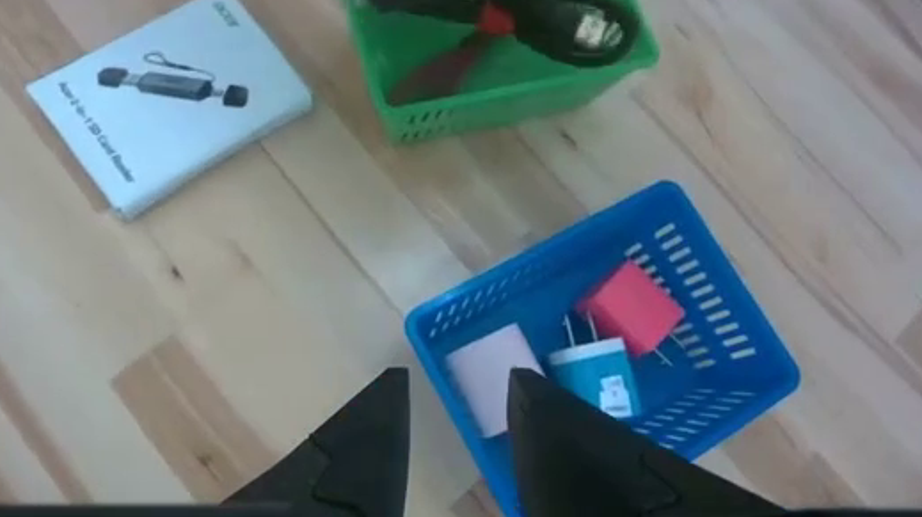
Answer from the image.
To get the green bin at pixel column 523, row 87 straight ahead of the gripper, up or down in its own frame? Move the gripper up.
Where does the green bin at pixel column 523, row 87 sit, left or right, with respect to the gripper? right
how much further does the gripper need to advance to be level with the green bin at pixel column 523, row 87 Around 0.206 meters forward.
